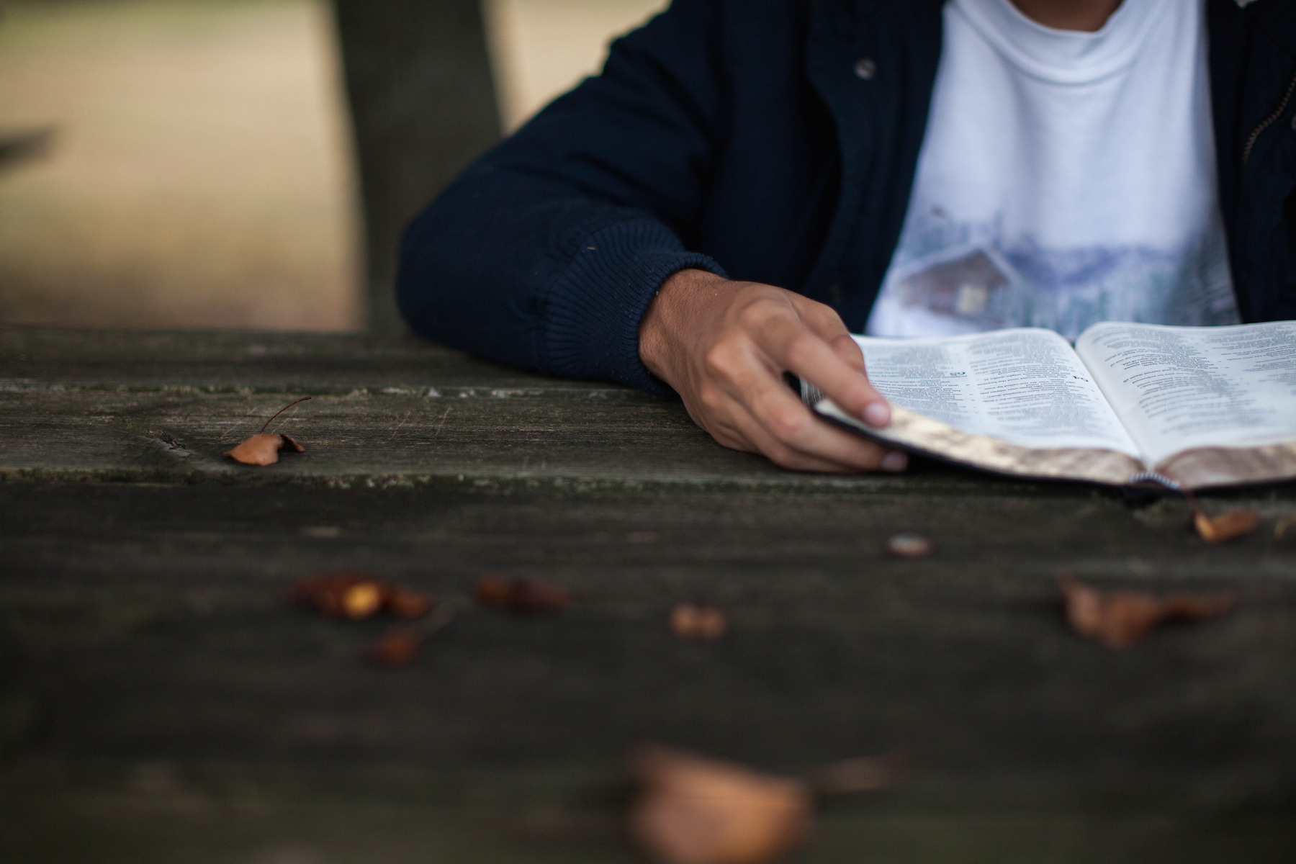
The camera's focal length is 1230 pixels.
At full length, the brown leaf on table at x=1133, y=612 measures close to 65mm.
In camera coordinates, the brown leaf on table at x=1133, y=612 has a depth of 482mm.
